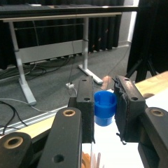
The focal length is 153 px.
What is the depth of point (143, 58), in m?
1.525
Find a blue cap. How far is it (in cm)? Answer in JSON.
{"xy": [104, 105], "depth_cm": 9.6}
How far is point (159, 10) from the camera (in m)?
1.255
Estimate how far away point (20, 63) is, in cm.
146.3
